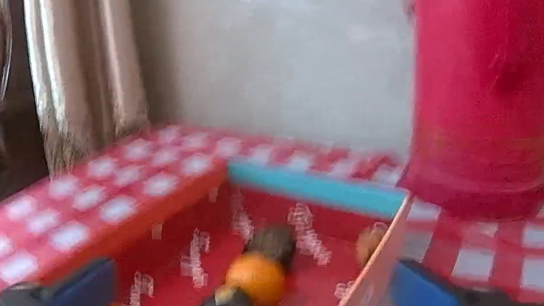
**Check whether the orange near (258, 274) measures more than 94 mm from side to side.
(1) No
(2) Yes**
(1)

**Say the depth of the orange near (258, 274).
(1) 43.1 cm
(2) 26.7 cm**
(2)

